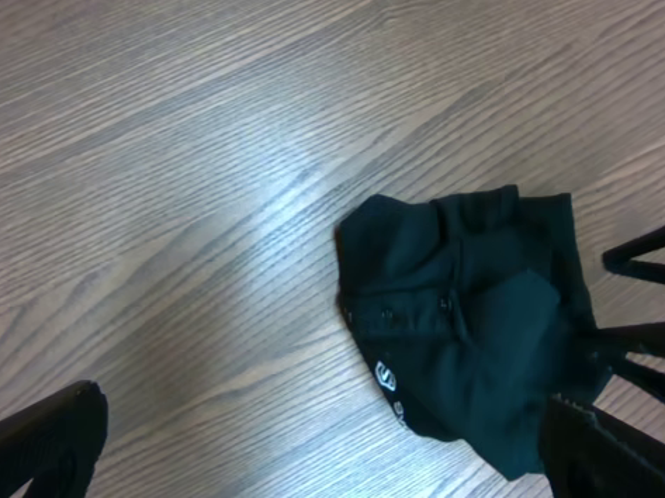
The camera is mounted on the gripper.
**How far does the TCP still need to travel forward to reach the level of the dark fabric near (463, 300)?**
around 7.6 in

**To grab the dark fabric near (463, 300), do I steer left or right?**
right

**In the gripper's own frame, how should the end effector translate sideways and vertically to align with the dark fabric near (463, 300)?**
3.7 in to the right; 3.8 in down

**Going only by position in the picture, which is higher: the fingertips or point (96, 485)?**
the fingertips

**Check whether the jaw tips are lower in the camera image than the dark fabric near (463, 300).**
yes

